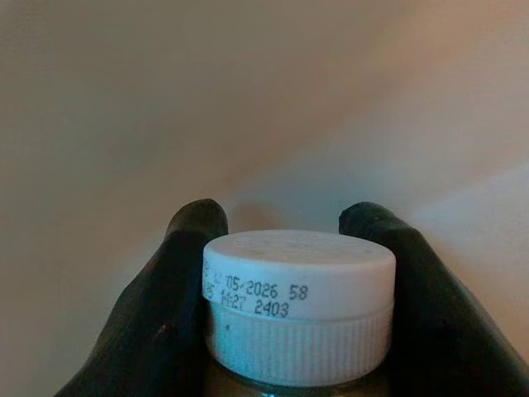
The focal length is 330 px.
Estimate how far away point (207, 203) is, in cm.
9.2
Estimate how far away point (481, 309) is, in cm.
5.8
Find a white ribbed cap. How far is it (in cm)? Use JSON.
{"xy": [299, 301], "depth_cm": 5.5}
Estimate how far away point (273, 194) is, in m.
0.114
